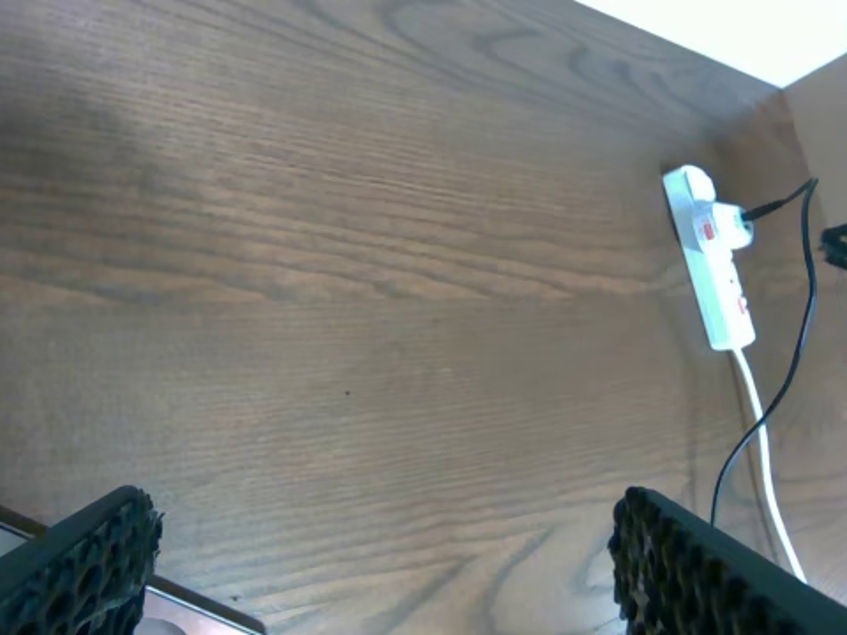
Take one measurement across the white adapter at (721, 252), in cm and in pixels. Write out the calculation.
Actual size ≈ 19.9 cm
Edge pixels: (696, 168), (748, 342)
Apparent size = √((748 − 696)² + (342 − 168)²) = 182 px
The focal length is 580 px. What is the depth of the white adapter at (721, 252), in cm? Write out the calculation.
Depth = focal length × actual size ÷ apparent size = 580 × 19.9 ÷ 182 = 63.4 cm
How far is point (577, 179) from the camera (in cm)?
56.3
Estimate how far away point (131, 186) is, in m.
0.325
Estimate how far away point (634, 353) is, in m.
0.537
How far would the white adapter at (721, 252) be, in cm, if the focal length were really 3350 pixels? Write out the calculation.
Depth = focal length × actual size ÷ apparent size = 3350 × 19.9 ÷ 182 = 366.3 cm
